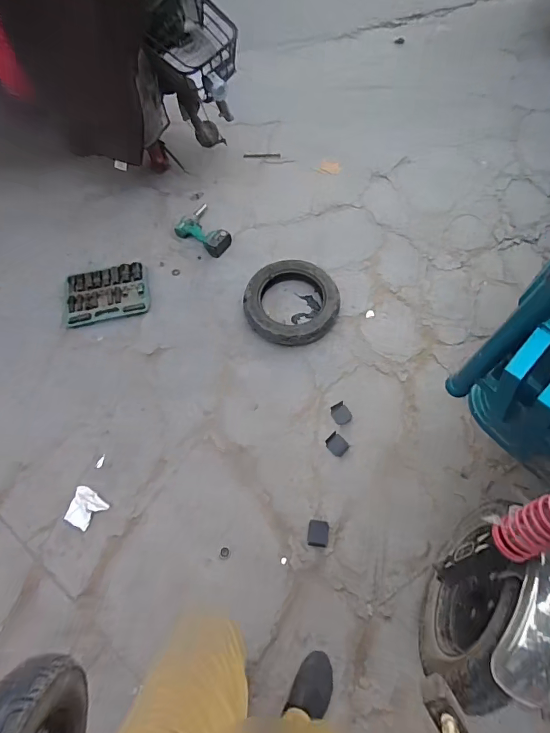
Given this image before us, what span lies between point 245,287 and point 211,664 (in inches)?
48.62

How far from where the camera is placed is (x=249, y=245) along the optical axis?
67.60 inches

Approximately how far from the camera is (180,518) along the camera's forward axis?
4.444 feet

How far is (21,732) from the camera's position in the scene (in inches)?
23.79

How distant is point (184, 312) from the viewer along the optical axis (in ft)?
5.41

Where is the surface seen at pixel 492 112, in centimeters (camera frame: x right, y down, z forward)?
(125.0, -145.8, 213.6)

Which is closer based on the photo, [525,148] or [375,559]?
[375,559]

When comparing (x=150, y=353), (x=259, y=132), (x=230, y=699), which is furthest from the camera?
(x=259, y=132)

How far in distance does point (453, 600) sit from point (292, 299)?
1101mm

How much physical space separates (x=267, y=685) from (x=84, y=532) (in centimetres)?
67.6

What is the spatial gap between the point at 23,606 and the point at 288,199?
176.0cm

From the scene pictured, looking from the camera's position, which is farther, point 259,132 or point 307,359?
point 259,132

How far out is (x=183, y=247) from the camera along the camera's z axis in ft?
5.70

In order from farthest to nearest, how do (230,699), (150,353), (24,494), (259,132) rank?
(259,132) > (150,353) > (24,494) > (230,699)

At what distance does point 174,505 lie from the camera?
1365 mm

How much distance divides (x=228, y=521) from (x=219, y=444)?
0.791ft

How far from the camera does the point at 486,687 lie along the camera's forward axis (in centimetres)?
84.0

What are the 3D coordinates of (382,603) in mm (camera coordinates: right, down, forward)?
(322, 684, 1254)

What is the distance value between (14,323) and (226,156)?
3.849 ft

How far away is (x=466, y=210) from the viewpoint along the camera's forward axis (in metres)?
1.81

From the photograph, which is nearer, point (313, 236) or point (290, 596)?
point (290, 596)

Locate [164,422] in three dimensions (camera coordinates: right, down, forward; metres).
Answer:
(-0.371, 0.181, 1.475)

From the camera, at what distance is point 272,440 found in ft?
4.67
